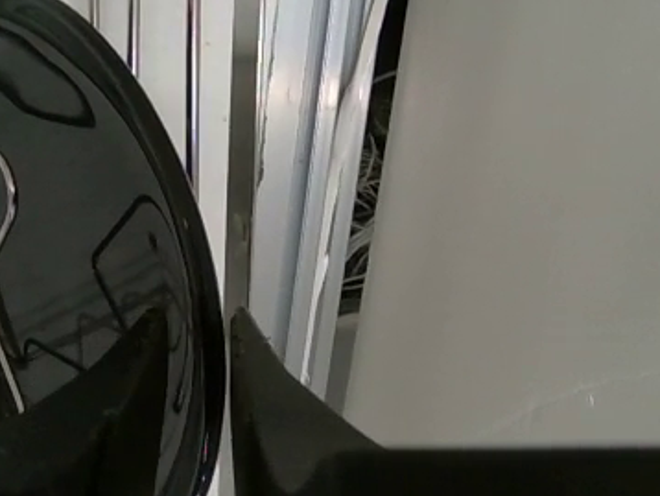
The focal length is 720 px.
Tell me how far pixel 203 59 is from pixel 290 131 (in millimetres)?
56

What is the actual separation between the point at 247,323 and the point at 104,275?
4.4cm

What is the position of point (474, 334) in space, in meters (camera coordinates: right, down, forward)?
(0.063, 0.039, 0.335)

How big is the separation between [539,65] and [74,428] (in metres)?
0.262

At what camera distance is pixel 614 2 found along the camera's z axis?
0.889 ft

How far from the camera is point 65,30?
14.0 cm

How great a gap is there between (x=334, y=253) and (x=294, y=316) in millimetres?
45

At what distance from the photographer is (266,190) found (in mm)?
309

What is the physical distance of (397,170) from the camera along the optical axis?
1.235 ft

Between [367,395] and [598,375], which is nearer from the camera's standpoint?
[598,375]

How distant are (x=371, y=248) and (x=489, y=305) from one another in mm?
88

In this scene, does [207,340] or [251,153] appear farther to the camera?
[251,153]

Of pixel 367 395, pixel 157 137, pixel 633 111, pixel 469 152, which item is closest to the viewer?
pixel 157 137

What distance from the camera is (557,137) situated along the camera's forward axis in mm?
294

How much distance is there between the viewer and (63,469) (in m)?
0.065

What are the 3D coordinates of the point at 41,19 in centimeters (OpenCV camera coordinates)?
(-6.0, -4.8, 14.4)

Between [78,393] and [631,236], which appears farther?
[631,236]

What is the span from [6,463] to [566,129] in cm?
26.2

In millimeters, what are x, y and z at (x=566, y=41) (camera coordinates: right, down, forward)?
(89, -79, 289)

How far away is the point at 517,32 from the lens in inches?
12.17

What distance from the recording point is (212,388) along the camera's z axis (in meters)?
0.136

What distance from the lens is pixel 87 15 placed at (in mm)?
238

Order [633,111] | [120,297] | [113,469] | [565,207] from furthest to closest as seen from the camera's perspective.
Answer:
[565,207]
[633,111]
[120,297]
[113,469]
